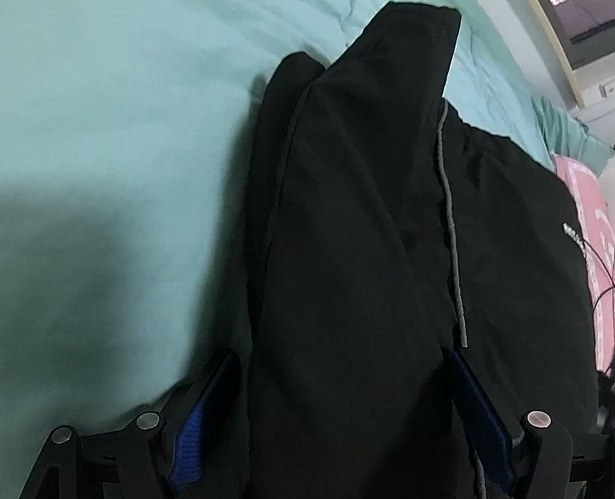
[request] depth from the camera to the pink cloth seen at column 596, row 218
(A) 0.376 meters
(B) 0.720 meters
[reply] B
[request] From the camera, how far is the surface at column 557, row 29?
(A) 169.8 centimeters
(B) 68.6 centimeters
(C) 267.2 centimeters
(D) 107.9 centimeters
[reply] B
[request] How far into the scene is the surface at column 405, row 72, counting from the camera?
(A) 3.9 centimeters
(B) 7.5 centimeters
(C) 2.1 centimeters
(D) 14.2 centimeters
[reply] D
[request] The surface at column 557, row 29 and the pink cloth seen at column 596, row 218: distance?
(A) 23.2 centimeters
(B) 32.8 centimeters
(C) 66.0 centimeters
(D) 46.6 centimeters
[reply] C
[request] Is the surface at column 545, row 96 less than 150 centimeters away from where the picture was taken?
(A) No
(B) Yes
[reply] B
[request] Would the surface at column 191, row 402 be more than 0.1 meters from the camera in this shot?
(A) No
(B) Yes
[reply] A
